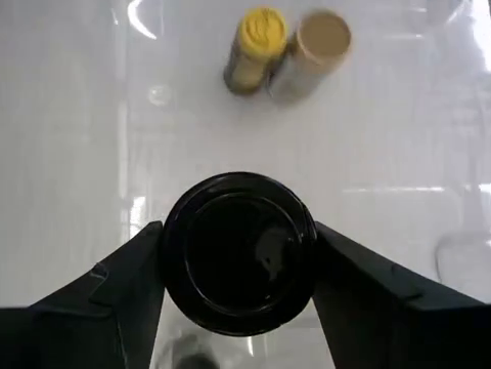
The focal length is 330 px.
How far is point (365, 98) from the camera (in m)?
0.440
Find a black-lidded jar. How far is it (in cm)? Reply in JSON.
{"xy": [236, 251], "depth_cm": 9.1}
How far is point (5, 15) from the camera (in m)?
0.408
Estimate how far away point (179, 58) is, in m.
0.423
